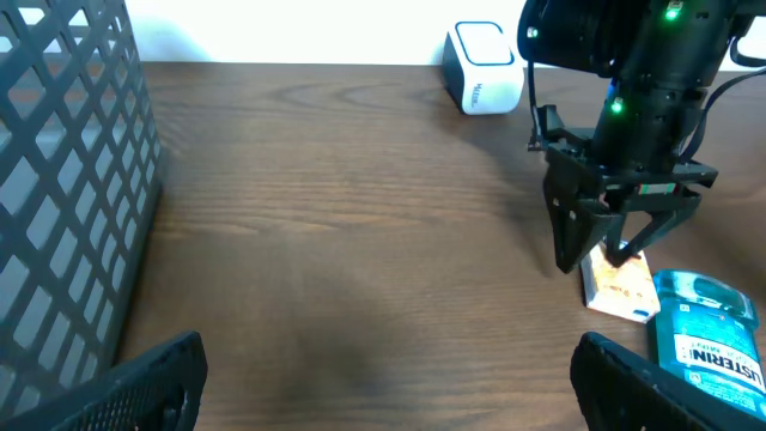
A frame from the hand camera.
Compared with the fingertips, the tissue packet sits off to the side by 204 millimeters right.
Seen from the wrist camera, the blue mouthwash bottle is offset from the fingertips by 237 millimeters right.
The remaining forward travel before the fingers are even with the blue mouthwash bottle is 142 millimeters.
